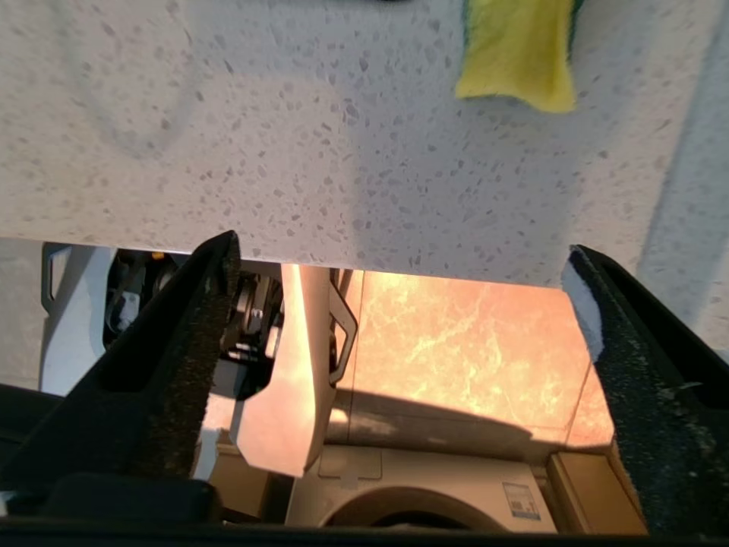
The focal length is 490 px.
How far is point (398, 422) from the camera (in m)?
1.36
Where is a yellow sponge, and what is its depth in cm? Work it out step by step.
Pixel: (519, 29)
Opposite edges: (464, 56), (568, 56)
Size in pixels = 568 - 464 = 104 px
Actual size ~ 3.5 cm
Depth = focal length * actual size / size in pixels = 490 * 3.5 / 104 = 16.5 cm
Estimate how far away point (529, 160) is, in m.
0.20
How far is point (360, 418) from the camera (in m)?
1.36
